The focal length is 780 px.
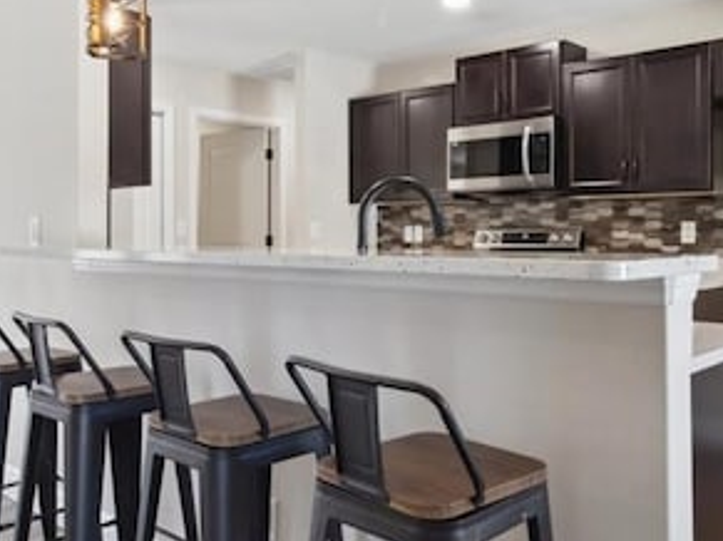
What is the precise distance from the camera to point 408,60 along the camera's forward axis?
5771mm

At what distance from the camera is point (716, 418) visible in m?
1.73

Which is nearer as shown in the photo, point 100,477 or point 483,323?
point 483,323

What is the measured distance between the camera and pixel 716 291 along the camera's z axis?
3967 mm

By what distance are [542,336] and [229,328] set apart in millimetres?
1070

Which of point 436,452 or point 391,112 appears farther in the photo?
point 391,112

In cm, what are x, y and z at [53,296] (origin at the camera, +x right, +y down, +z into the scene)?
(-123, 10, 318)

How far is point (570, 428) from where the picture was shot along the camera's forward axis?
1.59 m

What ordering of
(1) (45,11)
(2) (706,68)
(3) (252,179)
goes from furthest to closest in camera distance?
(3) (252,179) > (2) (706,68) > (1) (45,11)

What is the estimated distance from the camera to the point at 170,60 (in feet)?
19.1

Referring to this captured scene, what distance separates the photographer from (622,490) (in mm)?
1526

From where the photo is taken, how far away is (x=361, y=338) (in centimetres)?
197

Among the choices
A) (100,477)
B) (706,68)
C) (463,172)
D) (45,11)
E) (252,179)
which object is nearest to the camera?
(100,477)

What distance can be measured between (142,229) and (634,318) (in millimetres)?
4744

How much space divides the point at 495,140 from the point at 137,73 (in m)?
2.25

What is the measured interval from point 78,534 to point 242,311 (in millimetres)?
724

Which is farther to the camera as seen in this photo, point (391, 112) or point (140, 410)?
point (391, 112)

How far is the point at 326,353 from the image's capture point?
2065 millimetres

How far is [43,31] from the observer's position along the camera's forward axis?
10.4 feet

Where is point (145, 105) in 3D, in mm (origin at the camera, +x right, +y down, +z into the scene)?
(-942, -731, 3419)

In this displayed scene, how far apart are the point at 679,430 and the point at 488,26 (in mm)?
3851

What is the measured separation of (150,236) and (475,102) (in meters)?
2.59

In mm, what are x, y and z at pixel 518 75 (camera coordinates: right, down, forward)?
(968, -1202, 4680)
